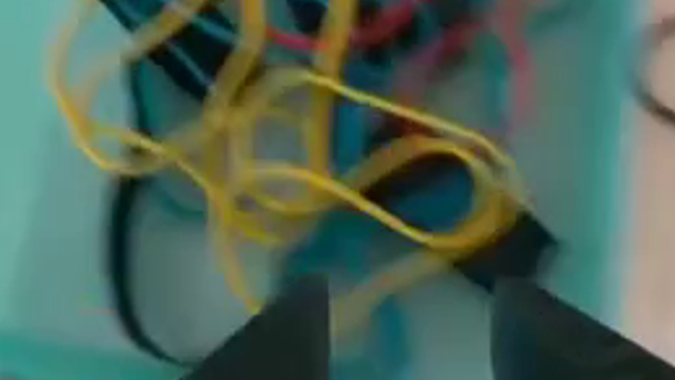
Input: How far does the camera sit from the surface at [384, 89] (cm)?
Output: 21.1 cm
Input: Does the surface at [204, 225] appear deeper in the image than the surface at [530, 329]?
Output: Yes
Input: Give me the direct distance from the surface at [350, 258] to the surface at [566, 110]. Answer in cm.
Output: 6.9 cm
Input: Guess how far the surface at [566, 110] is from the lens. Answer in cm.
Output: 22.3 cm
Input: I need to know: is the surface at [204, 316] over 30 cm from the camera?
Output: No
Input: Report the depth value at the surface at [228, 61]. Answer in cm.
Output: 21.2 cm
